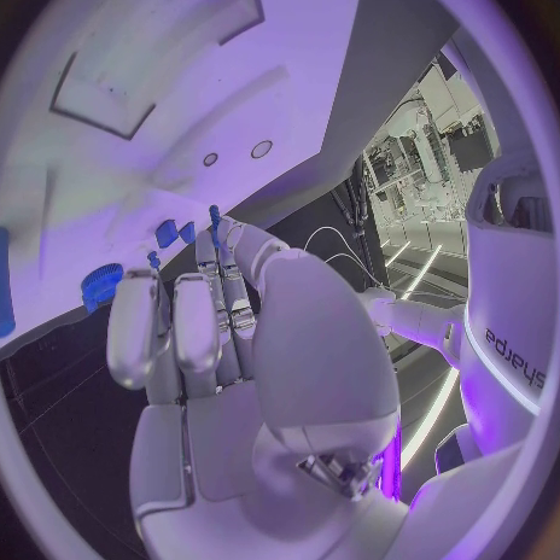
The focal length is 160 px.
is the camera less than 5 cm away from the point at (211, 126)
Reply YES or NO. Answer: NO.
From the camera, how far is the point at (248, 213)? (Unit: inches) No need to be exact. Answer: It's roughly 12 in from the lens.
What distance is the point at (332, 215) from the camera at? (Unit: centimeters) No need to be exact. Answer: Roughly 64 cm.
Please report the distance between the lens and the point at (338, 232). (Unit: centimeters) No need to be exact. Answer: I'd estimate 65 cm.
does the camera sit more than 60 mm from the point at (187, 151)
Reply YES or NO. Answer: YES.
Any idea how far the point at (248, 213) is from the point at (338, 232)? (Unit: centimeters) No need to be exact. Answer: About 46 cm apart.
